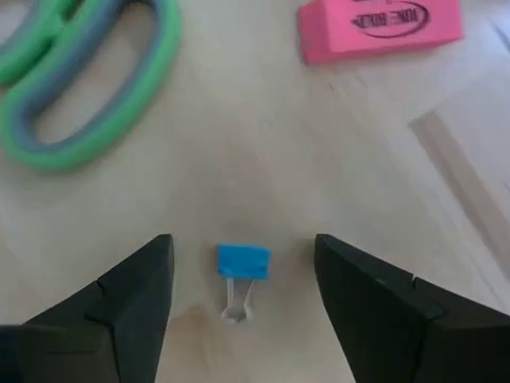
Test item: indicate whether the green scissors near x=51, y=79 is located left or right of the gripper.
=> Left, that's it.
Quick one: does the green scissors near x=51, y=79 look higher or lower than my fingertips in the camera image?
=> The green scissors near x=51, y=79 is higher in the camera image.
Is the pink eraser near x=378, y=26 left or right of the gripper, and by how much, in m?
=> Best guess: 0.040 m right.
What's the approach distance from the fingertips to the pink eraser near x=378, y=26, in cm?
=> 2.5 cm.
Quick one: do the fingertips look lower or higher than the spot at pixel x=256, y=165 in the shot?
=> The fingertips are lower in the shot.
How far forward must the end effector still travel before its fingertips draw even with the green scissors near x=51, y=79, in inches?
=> Roughly 0.7 in ahead of the tips.
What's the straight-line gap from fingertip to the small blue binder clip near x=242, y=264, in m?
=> Around 0.007 m to the small blue binder clip near x=242, y=264.
